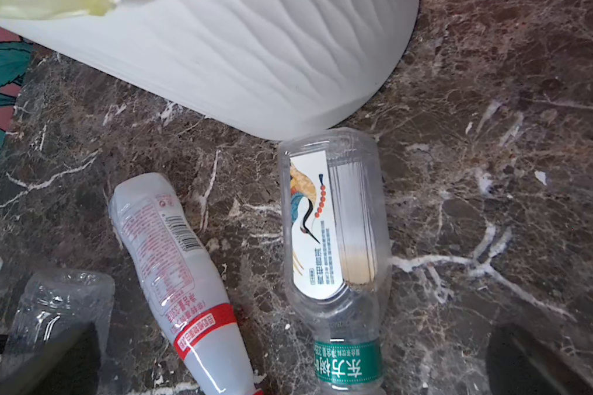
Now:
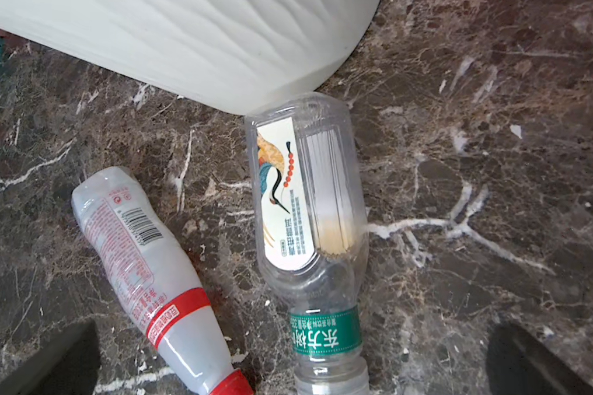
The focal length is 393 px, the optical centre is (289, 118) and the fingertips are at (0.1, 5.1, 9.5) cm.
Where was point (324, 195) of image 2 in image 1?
[352, 227]
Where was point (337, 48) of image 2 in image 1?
[367, 83]
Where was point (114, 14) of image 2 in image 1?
[172, 49]
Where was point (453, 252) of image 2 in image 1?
[475, 291]
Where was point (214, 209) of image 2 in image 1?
[237, 230]
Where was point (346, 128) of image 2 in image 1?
[374, 162]
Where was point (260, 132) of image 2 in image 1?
[293, 162]
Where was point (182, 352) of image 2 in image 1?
[209, 366]
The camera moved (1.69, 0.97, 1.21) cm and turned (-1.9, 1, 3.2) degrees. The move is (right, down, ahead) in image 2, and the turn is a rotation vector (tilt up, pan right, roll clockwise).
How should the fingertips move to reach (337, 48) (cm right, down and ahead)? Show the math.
In image 1: (367, 83)
Lens distortion: small
Without the rotation = (367, 83) rotated by (1.9, -1, -3.2) degrees = (358, 66)
Parallax in x = 358 - 337 = 21 px
Pixels from centre = 358 - 289 = 69 px
Depth = (focal length * move right - pixels from centre * move ahead) / parallax = (393 * 1.69 - 69 * 1.21) / 21 = (664.17 - 83.49) / 21 = 580.68 / 21 = 27.7 cm
Right of the camera ≈ 3.4 cm
Down from the camera ≈ -4.6 cm
From the fingertips = (right, down, depth) - fingertips = (3.4, -4.6, 27.7) - (0.1, 5.1, 9.5) = (3.3, -9.7, 18.2) cm
Between the fingers? no
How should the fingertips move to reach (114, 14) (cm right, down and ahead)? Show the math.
In image 1: (172, 49)
Lens distortion: small
Without the rotation = (172, 49) rotated by (1.9, -1, -3.2) degrees = (160, 42)
Parallax in x = 160 - 114 = 46 px
Pixels from centre = 160 - 289 = -129 px
Depth = (focal length * move right - pixels from centre * move ahead) / parallax = (393 * 1.69 - (-129) * 1.21) / 46 = (664.17 - (-156.09)) / 46 = 820.26 / 46 = 17.8 cm
Right of the camera ≈ -7.9 cm
Down from the camera ≈ -4.4 cm
From the fingertips = (right, down, depth) - fingertips = (-7.9, -4.4, 17.8) - (0.1, 5.1, 9.5) = (-8.0, -9.5, 8.3) cm
Between the fingers? no
